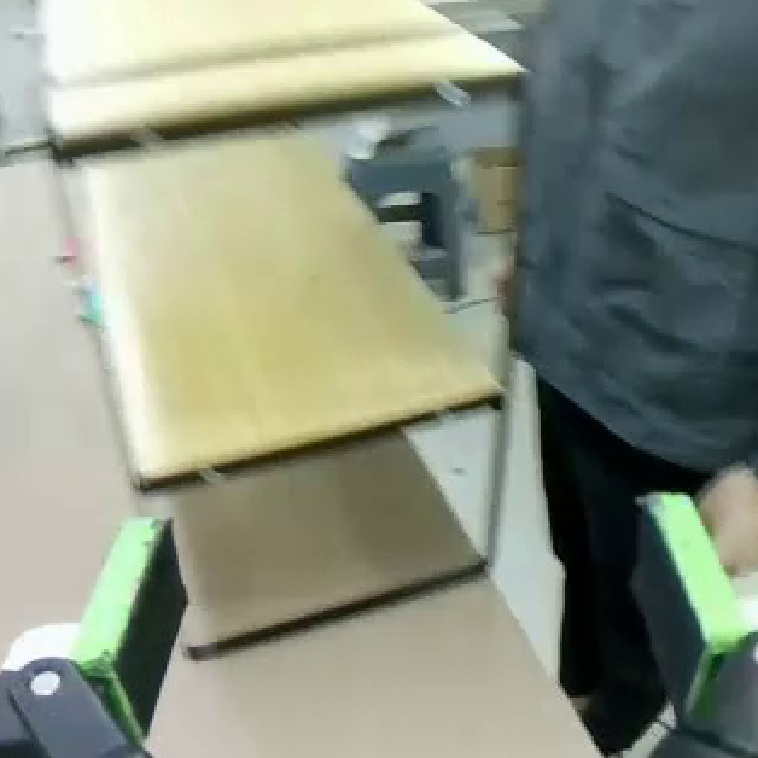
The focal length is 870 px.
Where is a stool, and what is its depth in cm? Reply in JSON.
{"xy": [411, 165], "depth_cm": 225.5}
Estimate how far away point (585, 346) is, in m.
0.70
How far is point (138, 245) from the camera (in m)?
0.61
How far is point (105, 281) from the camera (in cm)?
56.6
